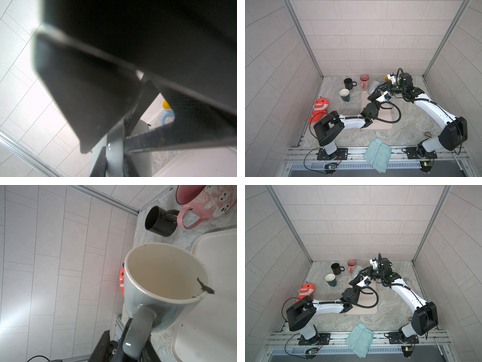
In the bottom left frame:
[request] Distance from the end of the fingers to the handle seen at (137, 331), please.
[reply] 1.4 in
